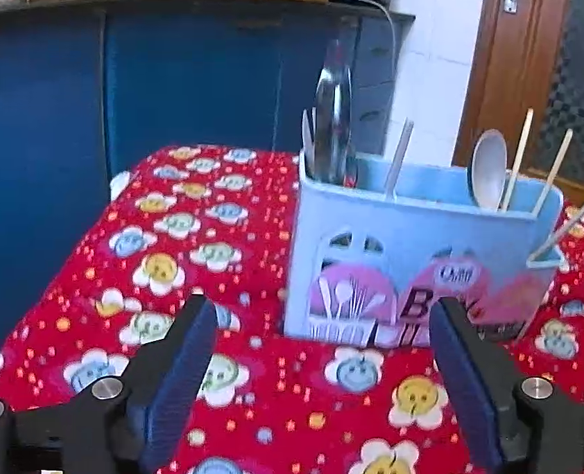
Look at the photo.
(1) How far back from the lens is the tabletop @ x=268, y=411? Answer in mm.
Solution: Approximately 227 millimetres.
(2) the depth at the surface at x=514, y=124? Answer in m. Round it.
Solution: Approximately 1.35 metres.
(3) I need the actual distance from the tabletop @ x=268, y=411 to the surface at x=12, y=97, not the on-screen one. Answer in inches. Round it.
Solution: Approximately 21 inches.
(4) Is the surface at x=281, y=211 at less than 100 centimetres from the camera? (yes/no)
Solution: Yes.
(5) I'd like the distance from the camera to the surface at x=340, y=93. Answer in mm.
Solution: Approximately 239 millimetres.
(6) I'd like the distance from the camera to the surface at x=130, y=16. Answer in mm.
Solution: Approximately 577 millimetres.
